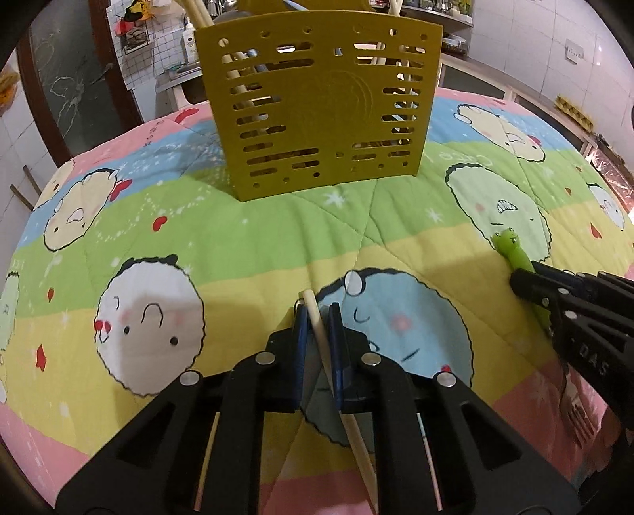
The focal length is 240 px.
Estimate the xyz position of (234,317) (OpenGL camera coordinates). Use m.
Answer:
(-0.044, -0.035, -0.123)

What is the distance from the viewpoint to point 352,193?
173 mm

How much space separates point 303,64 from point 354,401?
15.7cm

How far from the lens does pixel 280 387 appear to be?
67 mm

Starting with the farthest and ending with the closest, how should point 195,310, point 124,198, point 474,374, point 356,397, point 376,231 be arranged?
point 124,198 → point 376,231 → point 195,310 → point 474,374 → point 356,397

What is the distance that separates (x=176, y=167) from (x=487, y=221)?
27.6 cm

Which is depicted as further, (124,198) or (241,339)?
(124,198)

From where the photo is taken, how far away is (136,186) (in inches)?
7.53

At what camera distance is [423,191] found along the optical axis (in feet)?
0.56

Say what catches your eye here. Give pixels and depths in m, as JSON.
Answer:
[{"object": "quilt-covered desk", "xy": [237, 246], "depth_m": 0.150}, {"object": "pale wooden chopstick", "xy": [323, 340], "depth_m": 0.108}]

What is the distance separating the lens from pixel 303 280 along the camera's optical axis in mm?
134

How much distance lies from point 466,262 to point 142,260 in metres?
0.22

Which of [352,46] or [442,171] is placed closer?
[352,46]

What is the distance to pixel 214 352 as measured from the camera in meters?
0.11

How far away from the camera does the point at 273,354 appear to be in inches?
3.09

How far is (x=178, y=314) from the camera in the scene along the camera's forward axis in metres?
0.12

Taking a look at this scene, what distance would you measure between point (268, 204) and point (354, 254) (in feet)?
0.24

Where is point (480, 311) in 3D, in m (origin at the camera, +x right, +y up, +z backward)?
(0.095, -0.034, -0.116)
